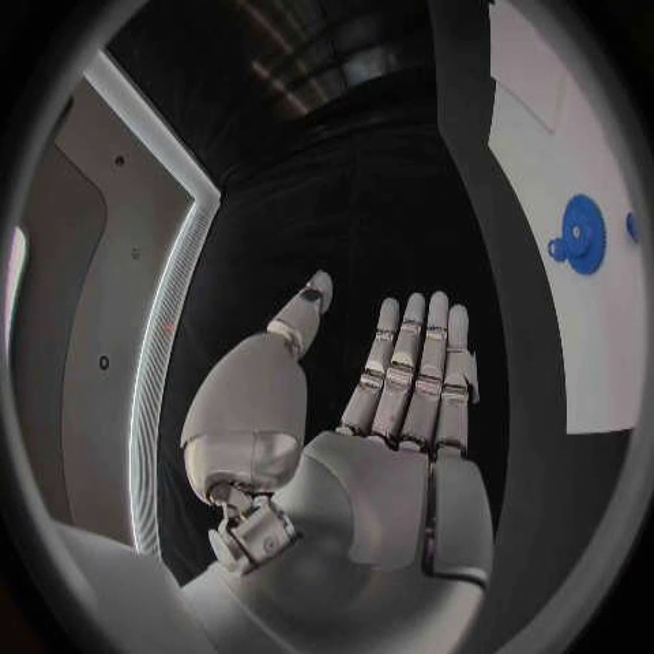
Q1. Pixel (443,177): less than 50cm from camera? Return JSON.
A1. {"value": false}

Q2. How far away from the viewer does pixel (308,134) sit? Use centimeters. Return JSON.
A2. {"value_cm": 106.9}

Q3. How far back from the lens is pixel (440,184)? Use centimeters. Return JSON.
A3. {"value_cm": 66.4}

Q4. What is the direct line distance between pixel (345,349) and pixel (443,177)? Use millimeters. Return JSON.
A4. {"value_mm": 788}

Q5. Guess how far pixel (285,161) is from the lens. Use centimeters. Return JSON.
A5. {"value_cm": 114.8}

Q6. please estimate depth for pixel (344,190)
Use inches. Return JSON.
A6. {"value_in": 33.5}

